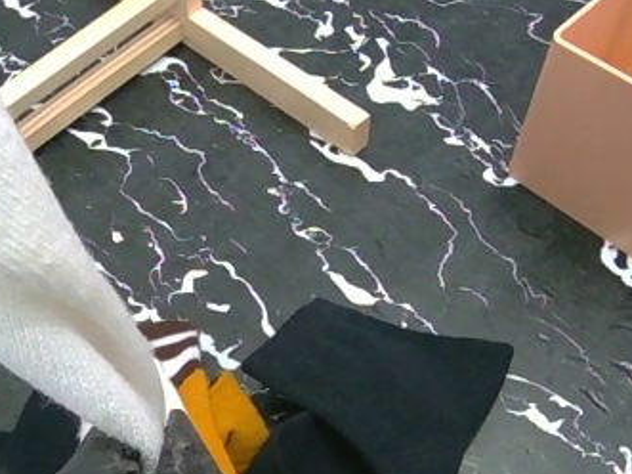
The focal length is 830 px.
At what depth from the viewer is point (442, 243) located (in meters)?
0.423

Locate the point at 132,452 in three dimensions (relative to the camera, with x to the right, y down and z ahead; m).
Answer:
(-0.026, 0.030, 0.113)

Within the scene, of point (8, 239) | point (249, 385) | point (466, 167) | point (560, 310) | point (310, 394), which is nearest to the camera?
point (8, 239)

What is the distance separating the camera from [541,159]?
42.5cm

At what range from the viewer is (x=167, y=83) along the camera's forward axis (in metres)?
0.482

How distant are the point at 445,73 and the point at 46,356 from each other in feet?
1.336

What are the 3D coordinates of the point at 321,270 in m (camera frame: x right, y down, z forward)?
(0.001, 0.017, 0.412)

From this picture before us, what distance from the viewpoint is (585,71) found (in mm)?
373

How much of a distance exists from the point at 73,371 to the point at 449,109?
0.386 meters

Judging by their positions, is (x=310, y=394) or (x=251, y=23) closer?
(x=310, y=394)

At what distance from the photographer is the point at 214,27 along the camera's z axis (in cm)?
47.4

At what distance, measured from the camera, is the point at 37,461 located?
31.1cm

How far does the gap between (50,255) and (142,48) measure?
0.393m

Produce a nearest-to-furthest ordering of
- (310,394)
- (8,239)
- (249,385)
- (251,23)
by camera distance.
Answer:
1. (8,239)
2. (310,394)
3. (249,385)
4. (251,23)

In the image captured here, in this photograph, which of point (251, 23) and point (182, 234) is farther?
point (251, 23)

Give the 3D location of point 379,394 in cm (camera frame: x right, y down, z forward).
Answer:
(2.5, 6.5, 34.3)

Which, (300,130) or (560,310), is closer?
(560,310)

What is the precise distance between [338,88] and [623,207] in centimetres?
16.1

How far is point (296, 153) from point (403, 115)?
0.062m

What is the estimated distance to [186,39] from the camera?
19.37 inches

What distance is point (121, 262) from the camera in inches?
16.15

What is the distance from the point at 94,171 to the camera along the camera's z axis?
0.444 meters

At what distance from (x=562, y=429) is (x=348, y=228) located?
5.36 inches
